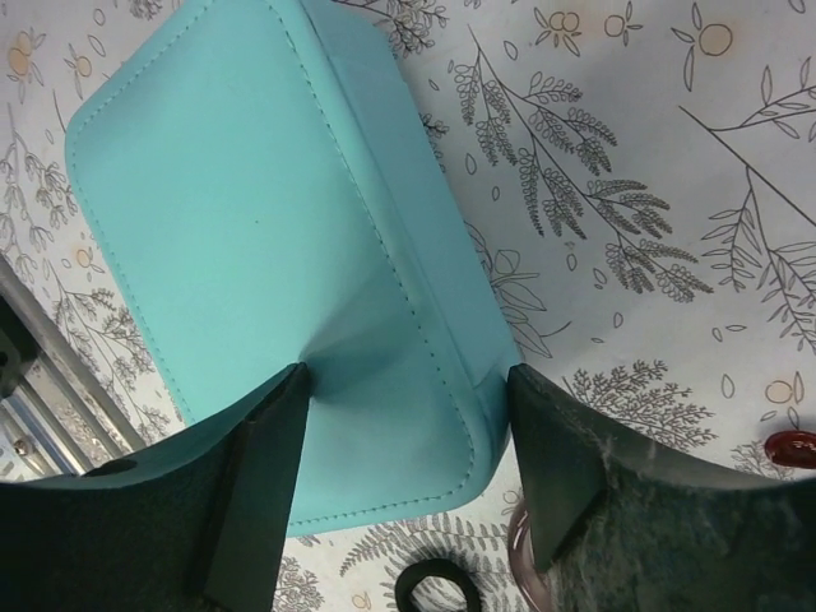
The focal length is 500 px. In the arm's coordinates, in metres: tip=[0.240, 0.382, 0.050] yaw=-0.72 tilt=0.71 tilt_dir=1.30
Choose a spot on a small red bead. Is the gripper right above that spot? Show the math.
Small red bead: at (792, 449)
Where the gripper would land: (410, 374)
Offset right in the picture ≈ 0.112 m
Offset up in the picture ≈ -0.024 m
Picture right, in the arm's axes = (cos(yaw), sin(yaw)) = (cos(-0.72), sin(-0.72)) = (0.752, -0.659)
Picture up, in the arm's axes = (-sin(yaw), cos(yaw)) = (0.659, 0.752)
Move = offset right * picture right + offset up * picture up = 0.112 * (0.752, -0.659) + (-0.024) * (0.659, 0.752) = (0.068, -0.092) m
Target = tip + move = (0.240, 0.382) + (0.068, -0.092) = (0.308, 0.290) m
Length of the move = sqrt(0.068^2 + (-0.092)^2) = 0.114 m
Lined up (within 0.02 m)? 0.114 >= 0.02, so no
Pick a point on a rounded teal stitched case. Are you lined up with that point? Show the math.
Rounded teal stitched case: at (268, 204)
Where the gripper would land: (410, 374)
Offset right in the picture ≈ -0.035 m
Offset up in the picture ≈ 0.050 m
Picture right, in the arm's axes = (cos(yaw), sin(yaw)) = (cos(-0.72), sin(-0.72)) = (0.752, -0.659)
Picture up, in the arm's axes = (-sin(yaw), cos(yaw)) = (0.659, 0.752)
Move = offset right * picture right + offset up * picture up = -0.035 * (0.752, -0.659) + 0.050 * (0.659, 0.752) = (0.007, 0.061) m
Target = tip + move = (0.240, 0.382) + (0.007, 0.061) = (0.247, 0.443) m
Length of the move = sqrt(0.007^2 + 0.061^2) = 0.061 m
Lined up (within 0.02 m)? 0.061 >= 0.02, so no
